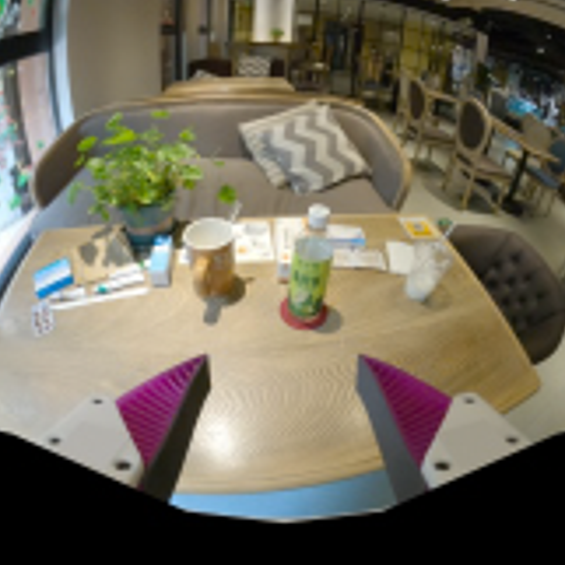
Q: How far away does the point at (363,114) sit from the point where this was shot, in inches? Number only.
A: 55.3
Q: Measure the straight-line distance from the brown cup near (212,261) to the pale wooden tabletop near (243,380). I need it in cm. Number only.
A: 20.3
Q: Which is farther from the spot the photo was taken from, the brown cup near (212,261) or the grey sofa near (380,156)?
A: grey sofa
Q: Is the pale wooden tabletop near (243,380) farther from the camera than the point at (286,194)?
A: No
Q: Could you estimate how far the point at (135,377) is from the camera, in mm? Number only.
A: 445
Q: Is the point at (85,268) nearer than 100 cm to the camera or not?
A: Yes
